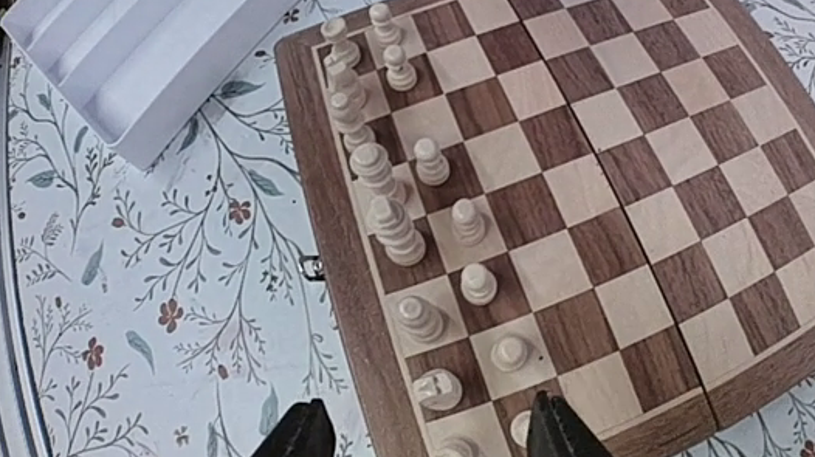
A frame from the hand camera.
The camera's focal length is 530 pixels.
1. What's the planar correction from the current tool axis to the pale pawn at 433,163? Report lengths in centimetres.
right: 0.6 cm; down: 2.4 cm
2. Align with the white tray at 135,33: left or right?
left
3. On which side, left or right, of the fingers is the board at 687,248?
right
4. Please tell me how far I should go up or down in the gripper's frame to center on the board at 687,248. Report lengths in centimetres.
down: 4.7 cm
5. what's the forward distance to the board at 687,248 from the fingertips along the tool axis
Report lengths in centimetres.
11.9 cm
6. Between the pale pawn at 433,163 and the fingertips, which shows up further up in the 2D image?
the pale pawn at 433,163
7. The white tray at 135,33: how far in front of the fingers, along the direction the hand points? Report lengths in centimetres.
30.7 cm
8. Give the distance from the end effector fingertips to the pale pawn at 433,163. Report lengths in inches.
6.5 in
